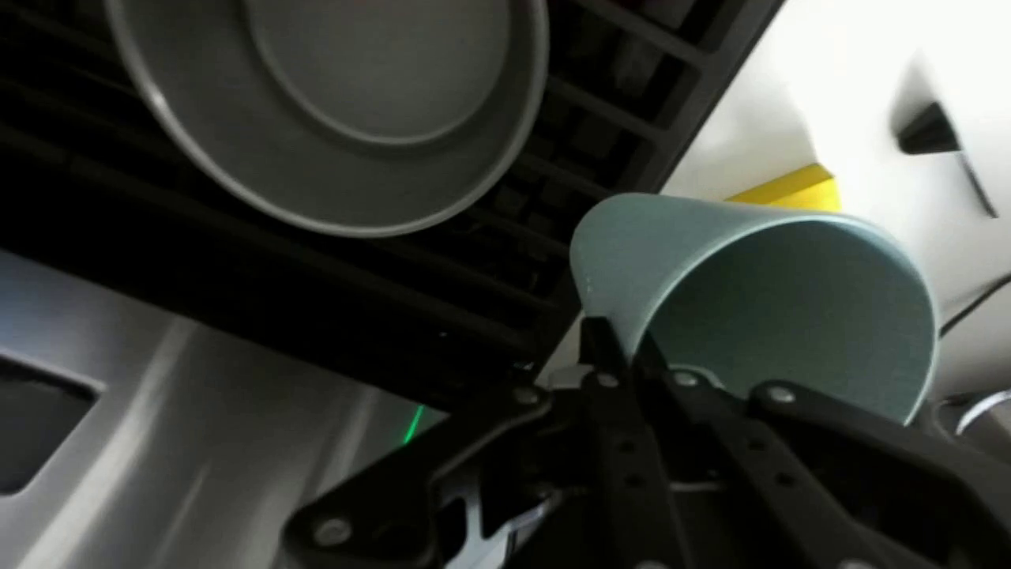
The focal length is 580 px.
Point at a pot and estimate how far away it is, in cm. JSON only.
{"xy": [379, 71], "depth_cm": 36.1}
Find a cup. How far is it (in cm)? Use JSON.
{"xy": [798, 309], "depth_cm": 19.8}
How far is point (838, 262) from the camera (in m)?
0.179
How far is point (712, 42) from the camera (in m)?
0.348
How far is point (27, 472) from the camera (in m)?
0.291
